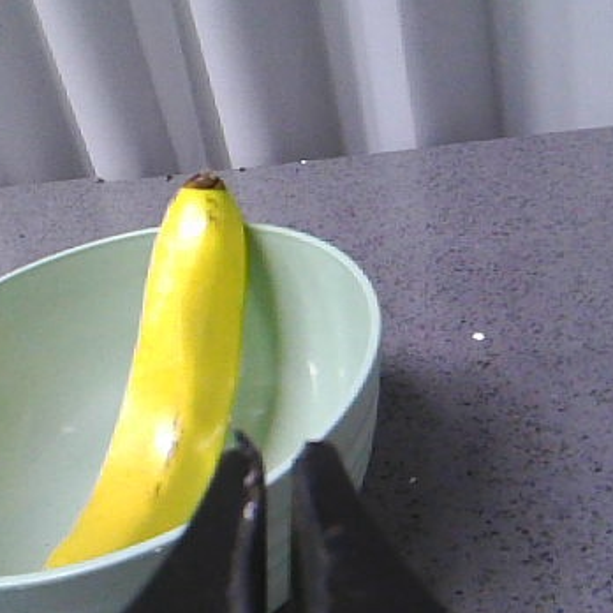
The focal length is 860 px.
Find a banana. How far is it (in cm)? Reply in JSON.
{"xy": [169, 434], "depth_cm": 32.9}
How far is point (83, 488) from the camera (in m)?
0.369
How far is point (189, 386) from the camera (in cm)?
33.5
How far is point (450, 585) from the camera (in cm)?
30.4
